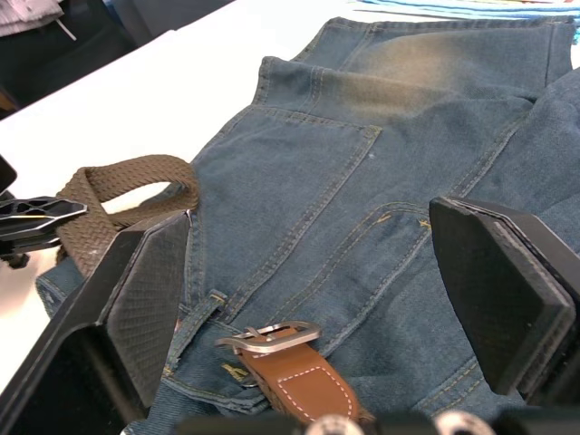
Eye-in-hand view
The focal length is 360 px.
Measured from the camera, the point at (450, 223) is 0.089 m away.
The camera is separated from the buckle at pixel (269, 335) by 0.177 m.
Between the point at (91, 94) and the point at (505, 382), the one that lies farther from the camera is the point at (91, 94).
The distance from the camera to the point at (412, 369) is 0.165 m.
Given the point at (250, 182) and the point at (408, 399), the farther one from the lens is the point at (250, 182).
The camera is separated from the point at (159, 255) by 0.079 m.
